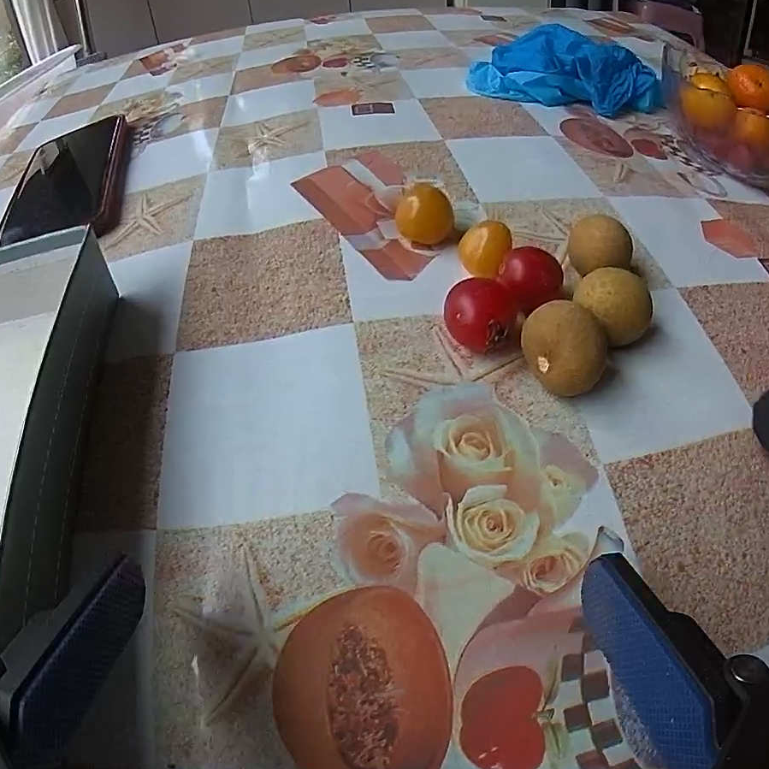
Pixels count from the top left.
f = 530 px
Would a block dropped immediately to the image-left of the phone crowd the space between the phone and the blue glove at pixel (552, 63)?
No.
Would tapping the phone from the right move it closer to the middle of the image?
No.
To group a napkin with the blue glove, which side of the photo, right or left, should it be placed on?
Right.
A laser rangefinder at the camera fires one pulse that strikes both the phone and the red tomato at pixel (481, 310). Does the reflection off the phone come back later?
Yes.
